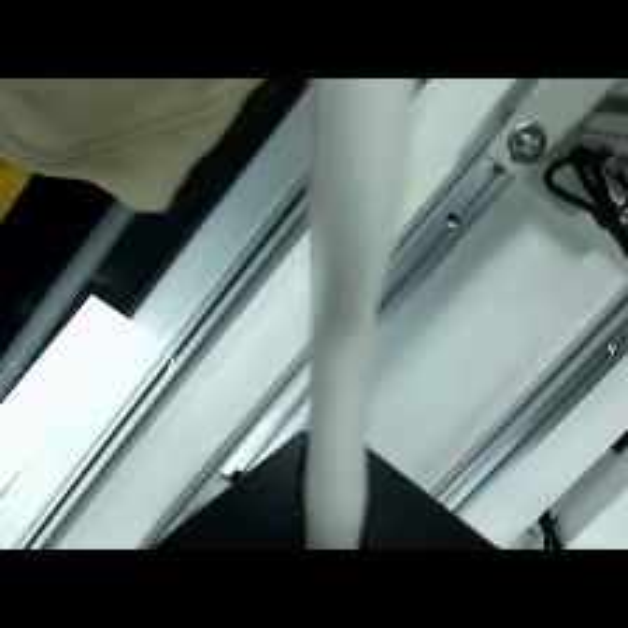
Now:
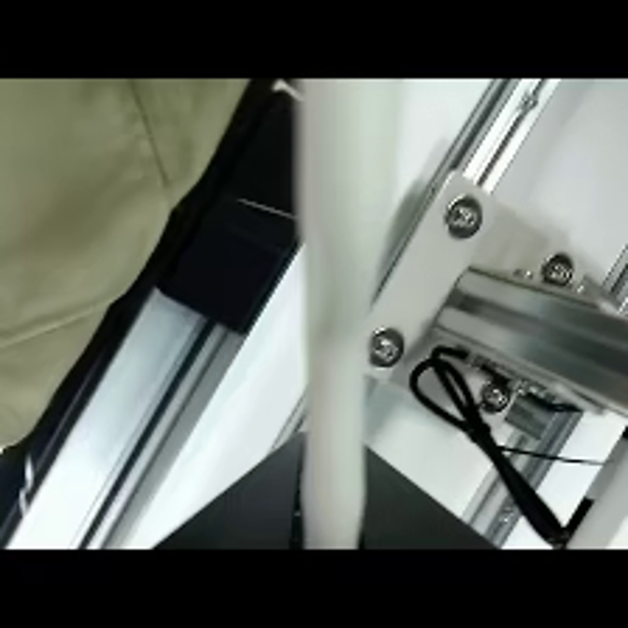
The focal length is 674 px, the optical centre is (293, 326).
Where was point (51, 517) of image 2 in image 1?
[198, 253]
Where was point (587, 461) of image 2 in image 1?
out of view
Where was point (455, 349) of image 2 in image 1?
[596, 145]
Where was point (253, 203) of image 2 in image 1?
out of view
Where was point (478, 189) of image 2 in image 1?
out of view
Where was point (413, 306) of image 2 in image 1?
[559, 99]
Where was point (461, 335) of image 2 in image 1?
[604, 125]
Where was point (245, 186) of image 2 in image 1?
out of view
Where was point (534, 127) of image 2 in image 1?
out of view
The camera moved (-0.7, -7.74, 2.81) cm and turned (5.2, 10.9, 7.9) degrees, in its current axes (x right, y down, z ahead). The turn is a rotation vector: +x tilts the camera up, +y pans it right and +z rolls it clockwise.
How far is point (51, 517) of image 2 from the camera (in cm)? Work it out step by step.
In image 1: (198, 253)
Lens distortion: small
Without the rotation = (198, 253) rotated by (-5.2, -10.9, -7.9) degrees = (58, 336)
Parallax in y = 336 - 517 = -181 px
Pixels from centre = 336 - 326 = 10 px
Depth = (focal length × move down - pixels from centre × move ahead) / parallax = (674 × (-7.74) - 10 × 2.81) / (-181) = (-5216.76 - 28.1) / (-181) = -5244.86 / (-181) = 29.0 cm
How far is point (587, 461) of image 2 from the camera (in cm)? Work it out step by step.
In image 1: out of view, so can't triangulate
Depth by eye ≈ 39.5 cm
